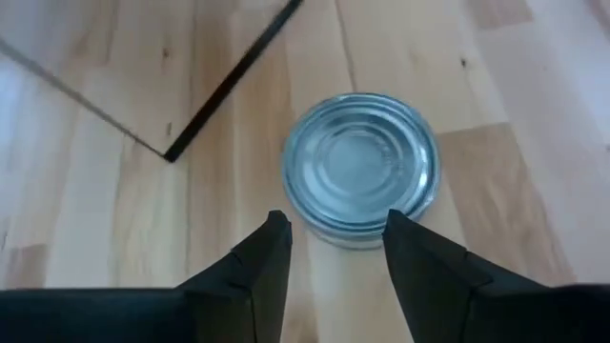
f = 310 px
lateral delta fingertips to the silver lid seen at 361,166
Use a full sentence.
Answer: The lateral shift required before the jaws line up with the silver lid seen at 361,166 is 1.8 centimeters to the right.
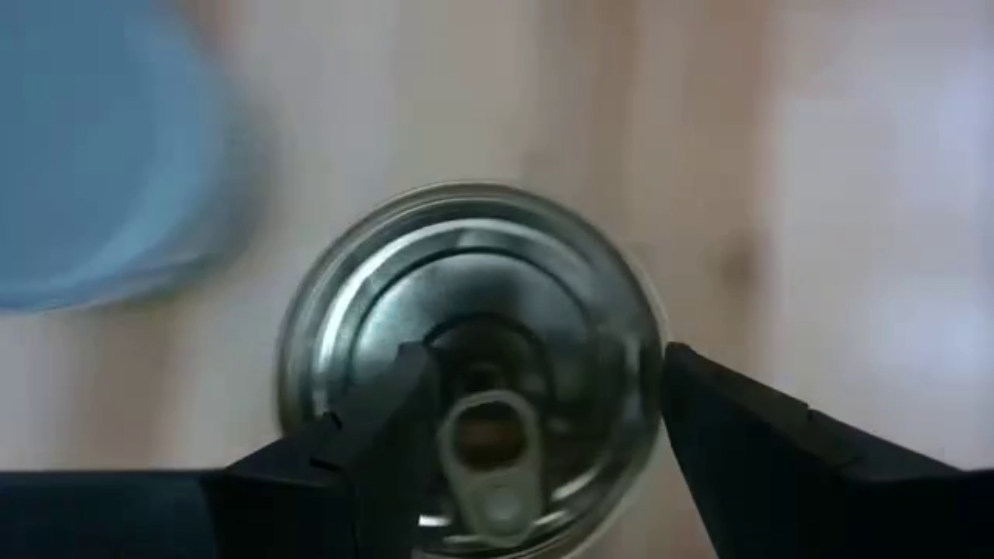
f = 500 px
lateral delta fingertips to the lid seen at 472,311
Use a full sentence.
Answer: The lateral shift required before the jaws line up with the lid seen at 472,311 is 1.8 centimeters to the left.
